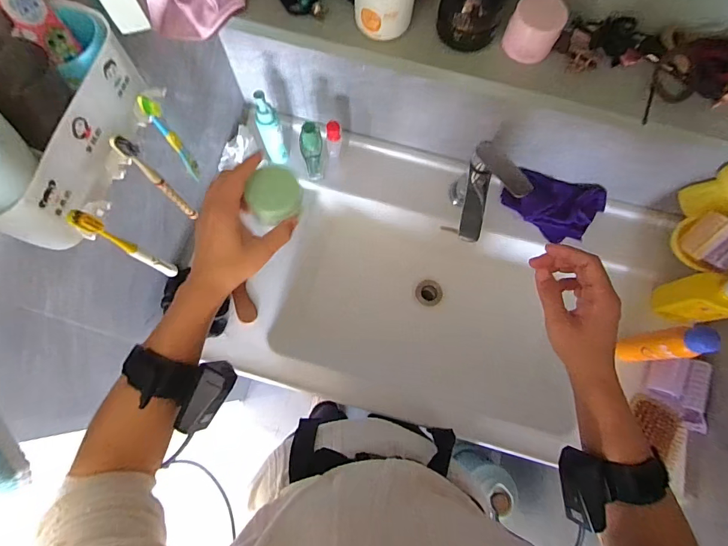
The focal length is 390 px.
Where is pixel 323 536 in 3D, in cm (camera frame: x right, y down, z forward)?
(-2.8, 18.1, 26.7)

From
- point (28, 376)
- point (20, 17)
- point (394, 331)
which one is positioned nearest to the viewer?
point (20, 17)

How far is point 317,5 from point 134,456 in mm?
471

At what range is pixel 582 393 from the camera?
37.1cm

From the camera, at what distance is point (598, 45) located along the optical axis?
0.40 meters

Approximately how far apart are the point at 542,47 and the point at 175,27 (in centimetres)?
38.0

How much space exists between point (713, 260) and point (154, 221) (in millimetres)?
860

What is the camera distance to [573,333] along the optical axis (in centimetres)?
35.1

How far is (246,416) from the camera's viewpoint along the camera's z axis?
1.29 m

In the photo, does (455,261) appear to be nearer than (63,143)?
No

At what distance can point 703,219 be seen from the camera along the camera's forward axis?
591mm

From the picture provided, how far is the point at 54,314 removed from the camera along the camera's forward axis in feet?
1.48

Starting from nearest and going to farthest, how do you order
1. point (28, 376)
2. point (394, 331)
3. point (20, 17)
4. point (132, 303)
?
point (20, 17)
point (28, 376)
point (132, 303)
point (394, 331)

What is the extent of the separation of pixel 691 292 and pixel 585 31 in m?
0.46

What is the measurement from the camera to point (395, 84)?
0.59 metres

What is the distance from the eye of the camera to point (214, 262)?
36.4 cm

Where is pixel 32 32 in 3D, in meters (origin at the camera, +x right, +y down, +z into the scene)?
(-0.278, -0.201, 0.325)

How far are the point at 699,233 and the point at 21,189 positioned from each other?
32.44 inches

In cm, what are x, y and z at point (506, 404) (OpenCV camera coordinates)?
(27.8, 25.6, 75.6)

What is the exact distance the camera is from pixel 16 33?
0.32 meters

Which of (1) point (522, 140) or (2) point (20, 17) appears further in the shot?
(1) point (522, 140)

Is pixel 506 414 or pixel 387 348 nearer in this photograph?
pixel 506 414

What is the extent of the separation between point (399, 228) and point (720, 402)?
0.61m
